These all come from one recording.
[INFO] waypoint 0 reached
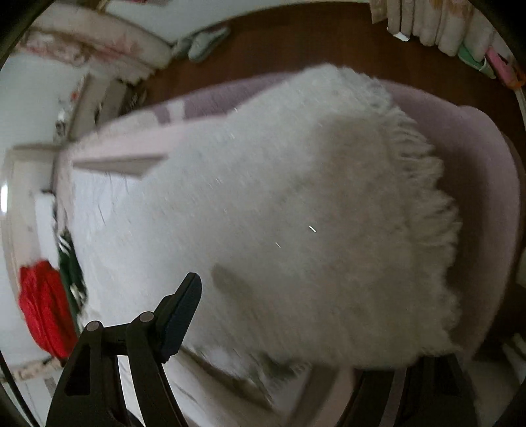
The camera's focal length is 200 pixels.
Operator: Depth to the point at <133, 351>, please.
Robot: From the lens, the point at <133, 351> is about 45 mm away.
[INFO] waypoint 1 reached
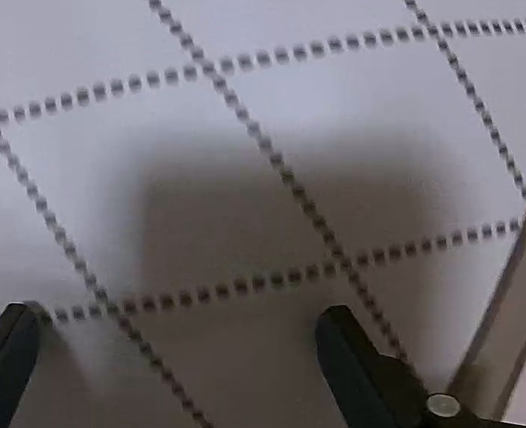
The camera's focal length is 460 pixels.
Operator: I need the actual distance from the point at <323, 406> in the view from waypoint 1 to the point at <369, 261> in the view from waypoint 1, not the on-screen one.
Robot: Measured point to point, the point at <323, 406> in the view from waypoint 1 and the point at <369, 261> in the view from waypoint 1 are 47 mm apart.
